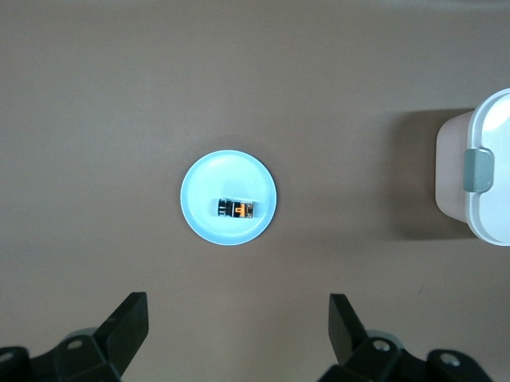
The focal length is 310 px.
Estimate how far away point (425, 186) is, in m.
0.61
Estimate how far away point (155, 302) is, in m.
0.64
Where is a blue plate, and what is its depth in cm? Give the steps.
Location: (227, 174)
Opposite edges: (181, 197), (276, 197)
Apparent size = 276 - 181 = 95 px
Physical size ≈ 18.4 cm
Depth = focal length × physical size / apparent size = 310 × 18.4 / 95 = 60.0 cm
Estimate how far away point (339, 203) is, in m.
0.62
